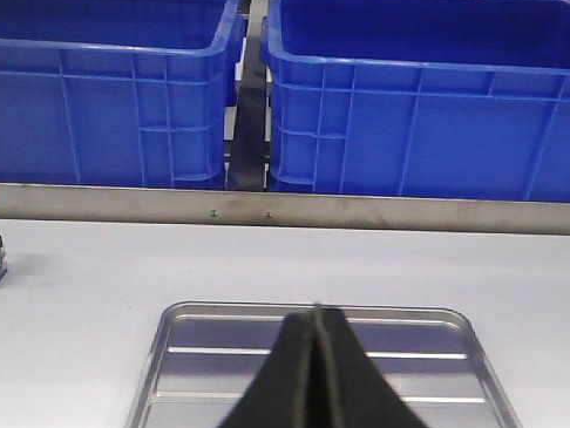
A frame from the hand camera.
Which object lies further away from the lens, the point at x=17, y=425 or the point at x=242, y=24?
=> point at x=242, y=24
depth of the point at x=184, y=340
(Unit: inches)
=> 16.8
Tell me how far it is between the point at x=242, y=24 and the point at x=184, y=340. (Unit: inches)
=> 15.5
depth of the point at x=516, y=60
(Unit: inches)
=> 33.0
